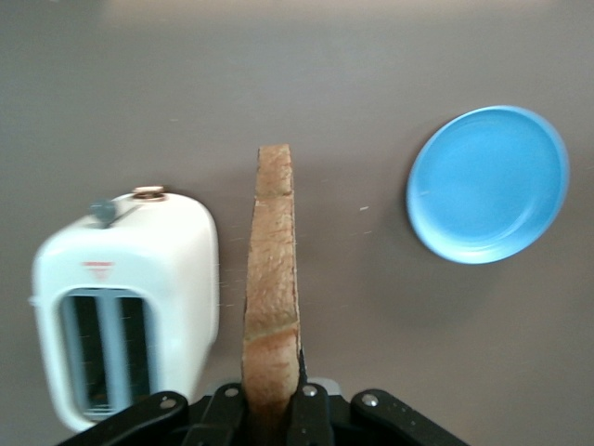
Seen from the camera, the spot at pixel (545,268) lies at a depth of 0.508 m.
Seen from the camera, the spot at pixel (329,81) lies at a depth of 0.423 m.
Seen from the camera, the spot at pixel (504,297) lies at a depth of 0.518 m.
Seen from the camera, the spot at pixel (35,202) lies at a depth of 0.446 m.
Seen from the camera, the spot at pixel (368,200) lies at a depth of 0.466 m.
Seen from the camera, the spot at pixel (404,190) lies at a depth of 0.465 m.
